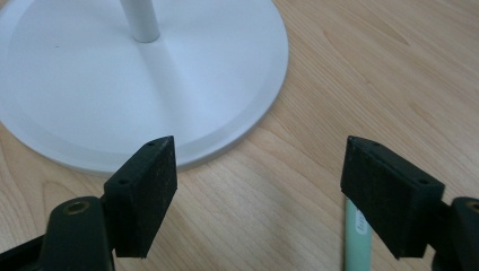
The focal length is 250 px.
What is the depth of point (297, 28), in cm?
20.6
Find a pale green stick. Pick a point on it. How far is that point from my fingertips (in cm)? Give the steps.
Where the fingertips would meet: pixel (258, 154), depth ~ 11.2 cm
Pale green stick: pixel (357, 239), depth ~ 13.8 cm
Ahead = object depth - fingertip depth = 13.8 - 11.2 = 2.6 cm
Right of the fingertips ~ 5.9 cm
Down from the fingertips ~ 5.1 cm
Distance = sqrt(ahead**2 + right**2 + down**2) = sqrt(2.6**2 + 5.9**2 + 5.1**2) = 8.2 cm
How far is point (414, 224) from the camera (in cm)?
6.7
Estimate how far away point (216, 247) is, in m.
0.133
